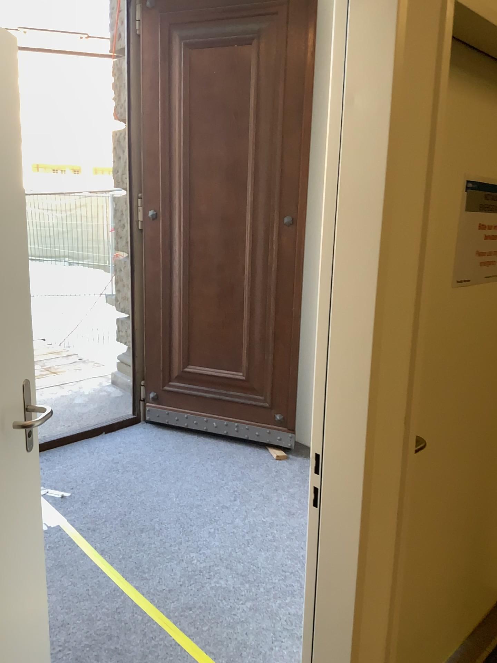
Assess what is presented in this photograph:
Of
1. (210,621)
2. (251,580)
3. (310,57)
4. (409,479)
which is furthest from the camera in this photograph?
(310,57)

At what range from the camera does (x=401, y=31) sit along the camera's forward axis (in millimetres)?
975

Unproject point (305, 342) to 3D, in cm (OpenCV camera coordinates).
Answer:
(36, 11, 343)

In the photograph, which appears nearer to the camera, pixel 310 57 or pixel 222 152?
pixel 310 57

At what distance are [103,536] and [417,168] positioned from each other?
2300 millimetres

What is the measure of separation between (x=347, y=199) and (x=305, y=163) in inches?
89.6

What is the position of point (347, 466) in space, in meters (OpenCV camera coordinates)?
(0.21, 0.30, 1.16)

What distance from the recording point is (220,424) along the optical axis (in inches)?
149

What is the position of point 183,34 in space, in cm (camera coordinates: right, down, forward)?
(-39, -177, 337)

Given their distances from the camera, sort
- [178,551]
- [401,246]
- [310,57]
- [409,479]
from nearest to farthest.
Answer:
1. [401,246]
2. [409,479]
3. [178,551]
4. [310,57]

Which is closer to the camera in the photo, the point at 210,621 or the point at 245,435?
the point at 210,621

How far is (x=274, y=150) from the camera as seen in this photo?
10.8 ft

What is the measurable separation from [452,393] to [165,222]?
8.24 feet

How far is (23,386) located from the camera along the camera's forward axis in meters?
1.51

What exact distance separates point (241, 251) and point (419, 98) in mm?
2456

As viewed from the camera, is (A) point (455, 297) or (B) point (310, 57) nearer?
(A) point (455, 297)

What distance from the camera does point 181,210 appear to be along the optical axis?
3.59 metres

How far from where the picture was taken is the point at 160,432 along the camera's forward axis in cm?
393

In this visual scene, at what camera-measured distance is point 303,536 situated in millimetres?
2555

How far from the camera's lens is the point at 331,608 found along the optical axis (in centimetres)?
122

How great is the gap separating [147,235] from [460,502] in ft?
8.81

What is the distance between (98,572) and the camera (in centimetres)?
242

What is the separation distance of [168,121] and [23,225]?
2292mm
